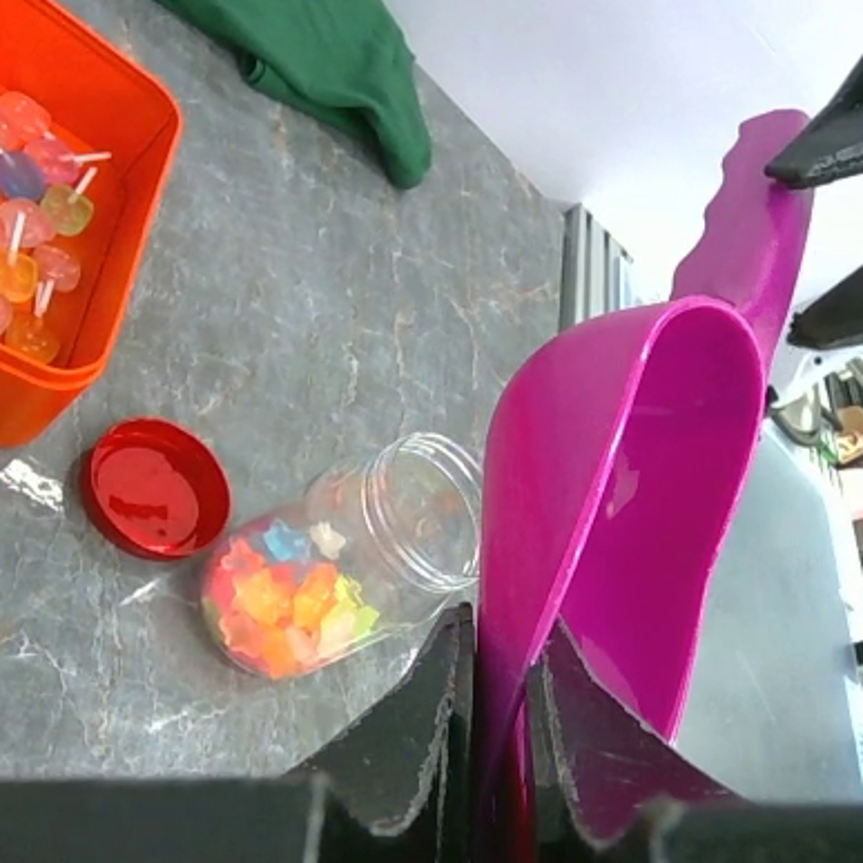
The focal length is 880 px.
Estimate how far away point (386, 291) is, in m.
0.583
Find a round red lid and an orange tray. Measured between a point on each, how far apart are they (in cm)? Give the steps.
Round red lid: pixel (150, 480), depth ≈ 38.9 cm
Orange tray: pixel (1, 25), depth ≈ 37.9 cm
Difference in the image plane ≈ 20.8 cm
Depth difference = 38.9 - 37.9 = 1.0 cm
Straight-line distance = sqrt(difference in the image plane^2 + depth difference^2) = sqrt(20.8^2 + 1.0^2) = 20.8 cm
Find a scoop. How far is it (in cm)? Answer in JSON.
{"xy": [661, 424], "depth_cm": 19.0}
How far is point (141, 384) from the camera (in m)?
0.407
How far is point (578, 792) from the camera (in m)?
0.074
